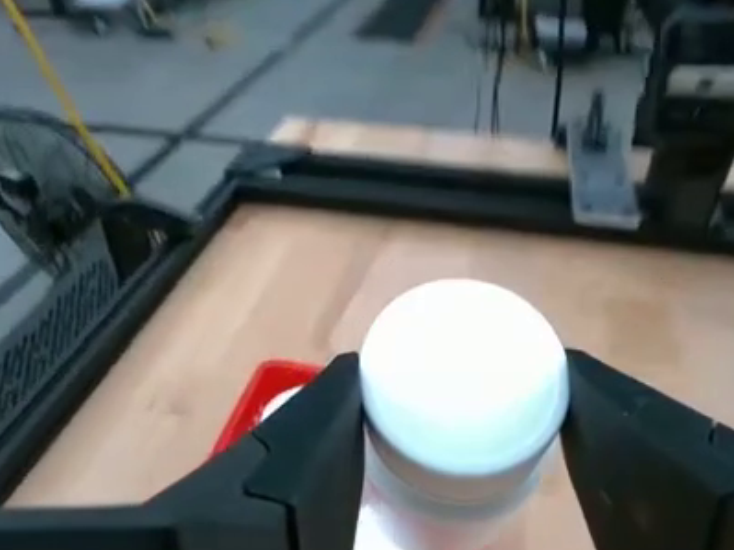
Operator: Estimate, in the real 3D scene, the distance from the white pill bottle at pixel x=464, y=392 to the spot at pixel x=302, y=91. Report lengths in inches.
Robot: approximately 115.9 inches
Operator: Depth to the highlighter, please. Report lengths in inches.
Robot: highlighter not found
